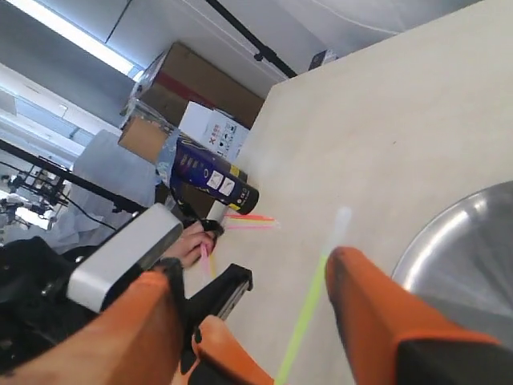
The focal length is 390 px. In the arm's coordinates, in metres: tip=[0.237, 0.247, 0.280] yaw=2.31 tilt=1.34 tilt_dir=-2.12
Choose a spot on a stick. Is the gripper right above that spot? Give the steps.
Stick: pixel (308, 315)
Going straight down, the gripper lands: below the picture
Error right in the picture ≈ -0.218 m
Error up in the picture ≈ 0.184 m
Picture right, in the arm's axes = (cos(yaw), sin(yaw)) = (cos(2.31), sin(2.31)) = (-0.674, 0.739)
Picture up, in the arm's axes = (-sin(yaw), cos(yaw)) = (-0.739, -0.674)
Move = error right × picture right + error up × picture up = -0.218 × (-0.674, 0.739) + 0.184 × (-0.739, -0.674) = (0.011, -0.285) m
New position = tip + move = (0.237, 0.247) + (0.011, -0.285) = (0.248, -0.038) m
Distance to move = √(0.011² + (-0.285)²) = 0.285 m
Lined up (within 0.02 m)? 0.285 ≥ 0.02, so no
